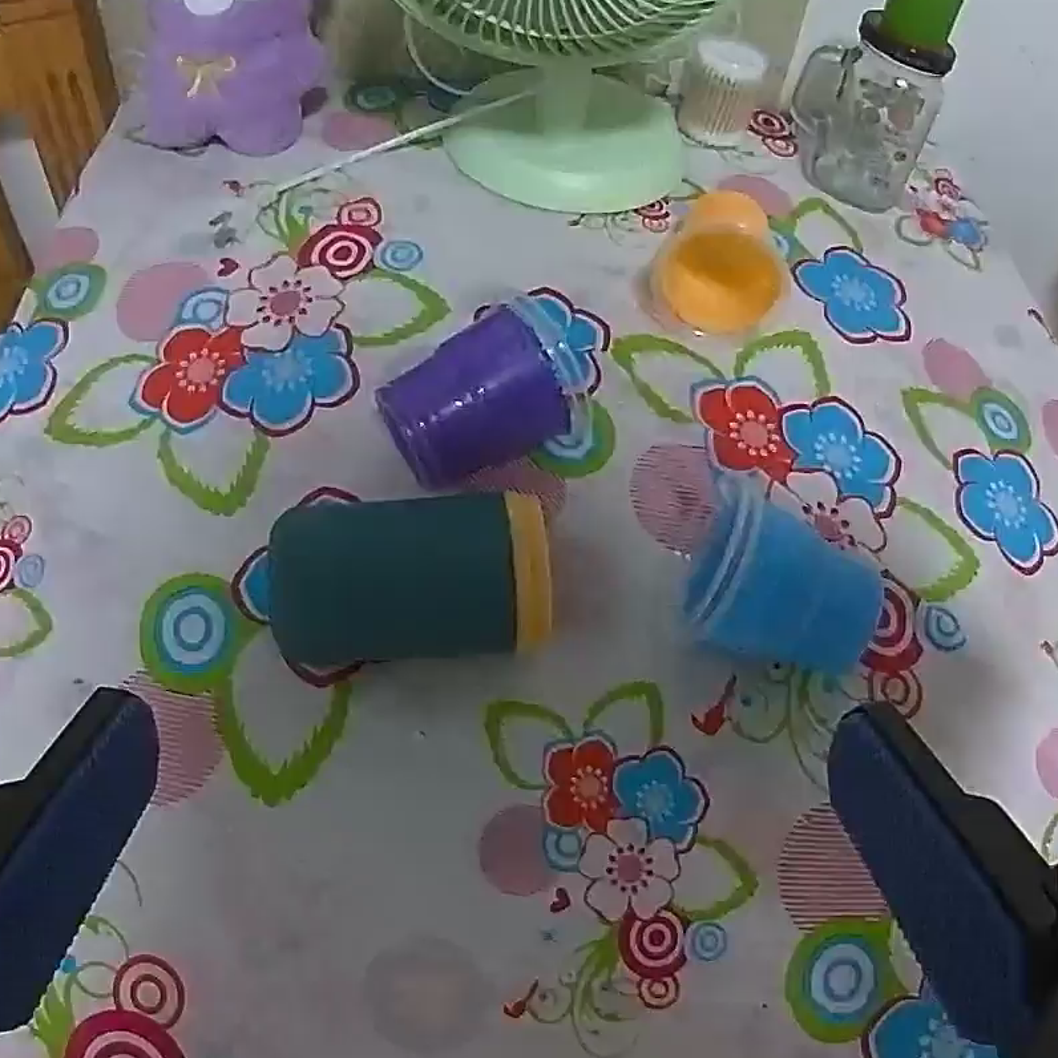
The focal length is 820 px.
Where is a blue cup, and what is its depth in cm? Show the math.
Position in the image: (778, 584)
Opposite edges: (763, 662), (805, 517)
Size in pixels = sqrt((805 - 763)**2 + (662 - 517)**2) = 151 px
Actual size ~ 6.1 cm
Depth = focal length * actual size / size in pixels = 820 * 6.1 / 151 = 33.1 cm
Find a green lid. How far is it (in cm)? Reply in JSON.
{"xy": [924, 7], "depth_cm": 42.8}
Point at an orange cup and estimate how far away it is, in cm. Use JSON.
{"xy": [721, 267], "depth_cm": 46.8}
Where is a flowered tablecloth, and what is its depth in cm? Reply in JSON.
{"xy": [346, 929], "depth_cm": 27.4}
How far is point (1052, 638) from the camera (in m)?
0.357
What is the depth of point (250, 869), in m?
0.285
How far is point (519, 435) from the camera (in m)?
0.367
